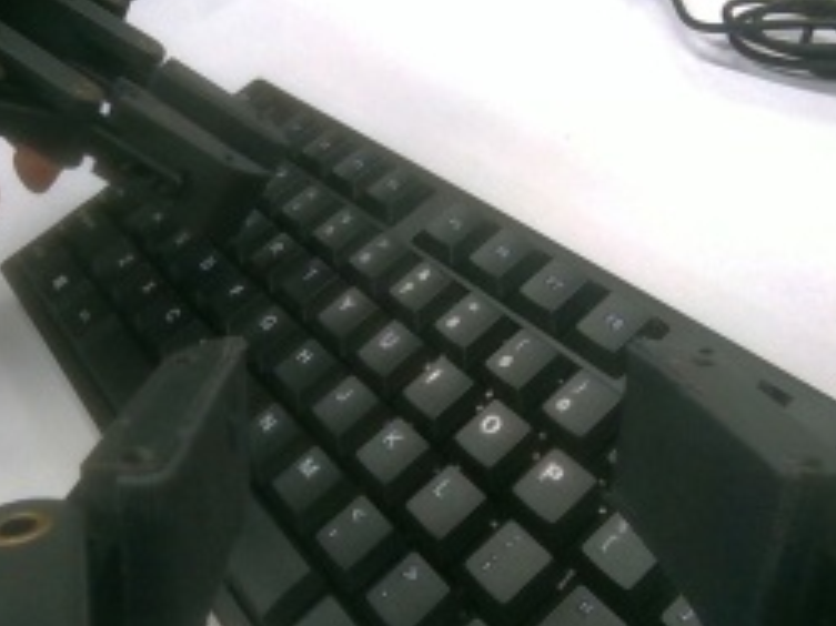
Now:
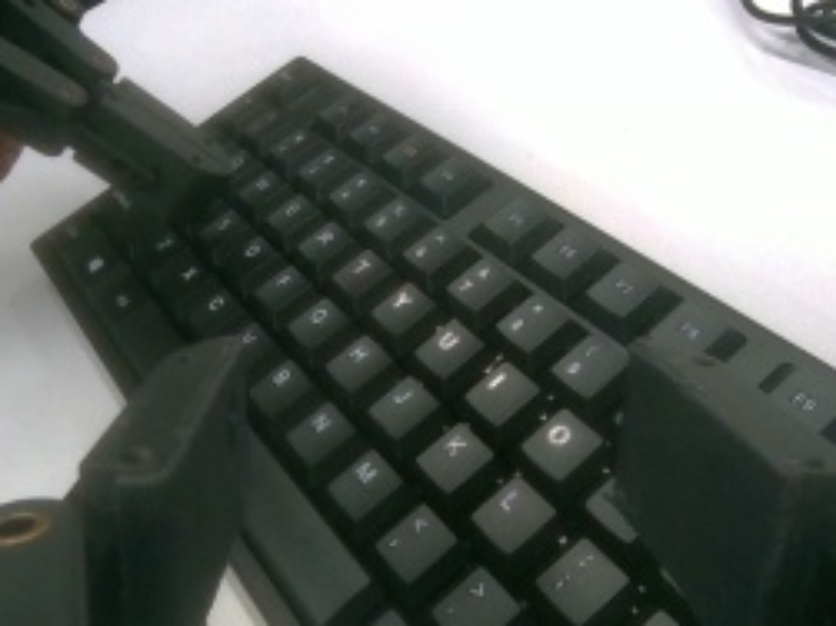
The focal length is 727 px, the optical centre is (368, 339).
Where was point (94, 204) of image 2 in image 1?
[61, 225]
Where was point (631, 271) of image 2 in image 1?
[561, 267]
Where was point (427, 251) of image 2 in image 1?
[371, 256]
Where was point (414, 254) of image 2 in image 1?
[359, 260]
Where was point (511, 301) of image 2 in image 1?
[449, 300]
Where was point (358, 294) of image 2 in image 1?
[305, 300]
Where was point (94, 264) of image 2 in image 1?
[59, 281]
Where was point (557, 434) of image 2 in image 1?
[489, 424]
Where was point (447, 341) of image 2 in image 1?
[388, 340]
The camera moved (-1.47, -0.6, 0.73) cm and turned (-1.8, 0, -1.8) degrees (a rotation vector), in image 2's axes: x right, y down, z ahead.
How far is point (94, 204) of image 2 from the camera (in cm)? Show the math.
In image 1: (61, 225)
Lens distortion: small
Corrected for the turn = (61, 225) rotated by (1.8, 0, 1.8) degrees = (63, 192)
Disparity in x = 63 - 94 = -31 px
Pixels from centre = 63 - 368 = -305 px
Depth = (focal length × move right - pixels from centre × move ahead) / disparity = (727 × (-1.47) - (-305) × 0.73) / (-31) = (-1068.69 - (-222.65)) / (-31) = -846.04 / (-31) = 27.3 cm
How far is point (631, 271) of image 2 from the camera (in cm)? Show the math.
In image 1: (561, 267)
Lens distortion: small
Corrected for the turn = (561, 267) rotated by (1.8, 0, 1.8) degrees = (564, 250)
Disparity in x = 564 - 631 = -67 px
Pixels from centre = 564 - 368 = 196 px
Depth = (focal length × move right - pixels from centre × move ahead) / disparity = (727 × (-1.47) - 196 × 0.73) / (-67) = (-1068.69 - 143.08) / (-67) = -1211.77 / (-67) = 18.1 cm
